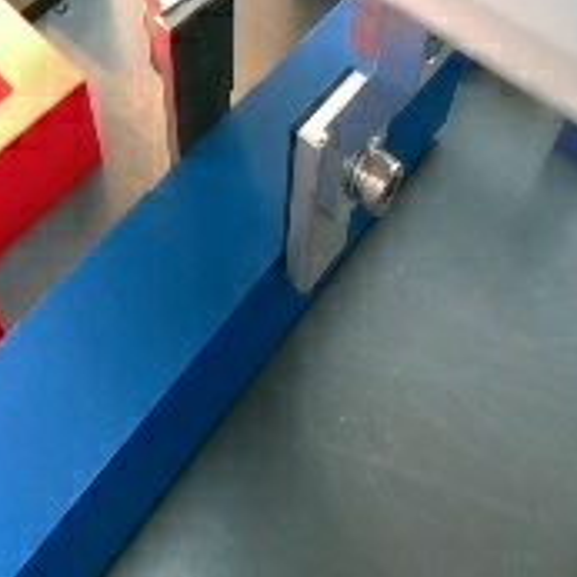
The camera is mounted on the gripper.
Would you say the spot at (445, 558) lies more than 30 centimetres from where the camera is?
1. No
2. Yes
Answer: 1.
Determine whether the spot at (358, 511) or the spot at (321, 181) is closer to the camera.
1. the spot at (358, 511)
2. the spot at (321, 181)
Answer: 2.
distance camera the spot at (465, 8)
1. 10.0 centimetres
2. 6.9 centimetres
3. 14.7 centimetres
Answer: 2.
